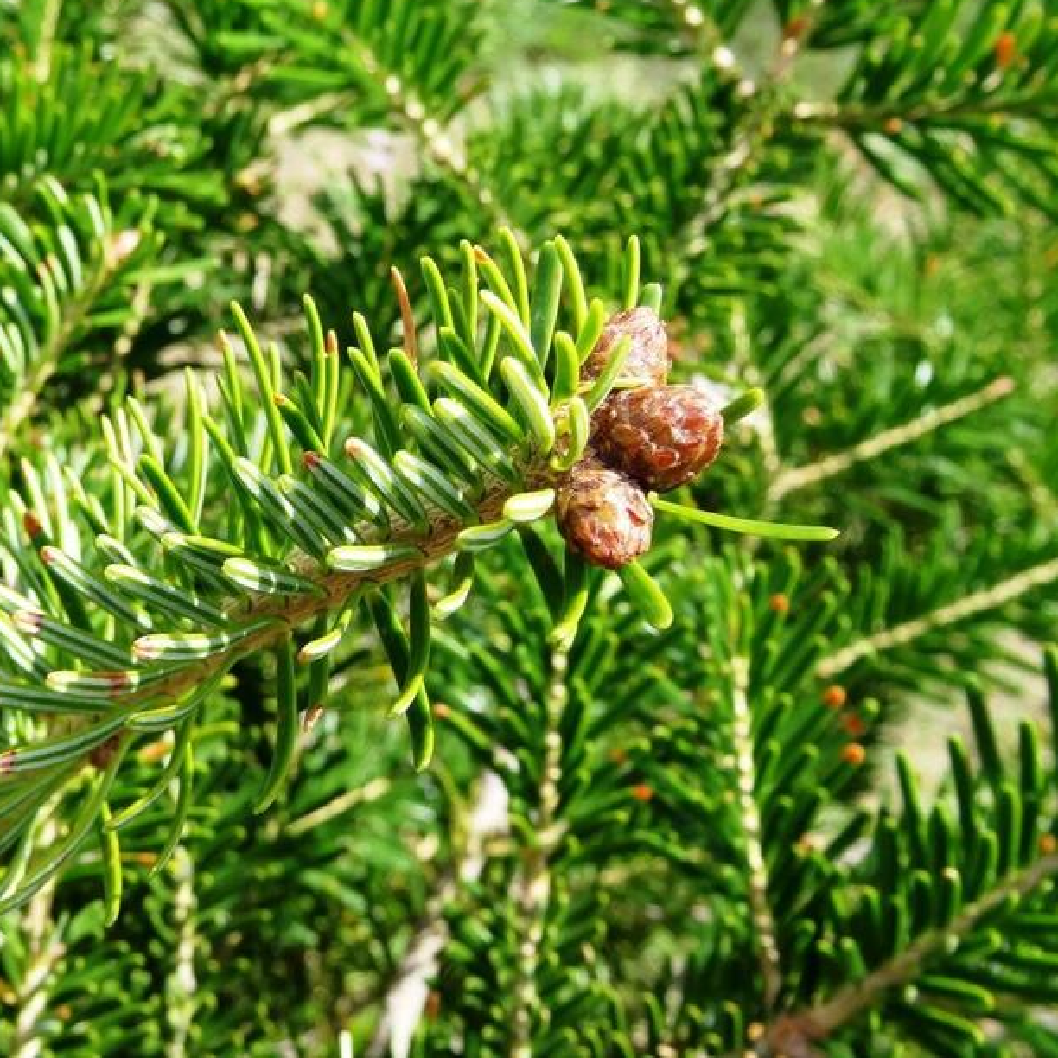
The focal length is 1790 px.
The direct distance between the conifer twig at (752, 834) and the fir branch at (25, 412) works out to 11 cm.
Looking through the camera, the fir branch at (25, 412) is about 23 cm away.
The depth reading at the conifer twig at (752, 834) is 23 cm.
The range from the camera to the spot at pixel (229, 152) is 28 cm.
